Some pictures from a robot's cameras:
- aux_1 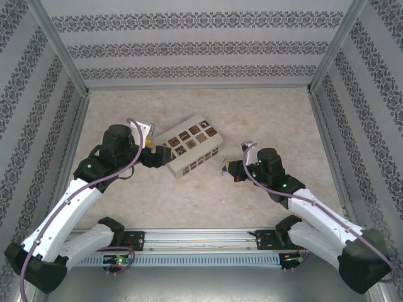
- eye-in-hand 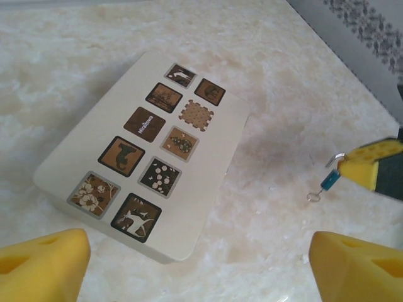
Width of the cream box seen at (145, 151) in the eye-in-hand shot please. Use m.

0.176 metres

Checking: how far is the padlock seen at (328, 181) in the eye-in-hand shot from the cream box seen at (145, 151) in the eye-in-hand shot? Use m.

0.216 metres

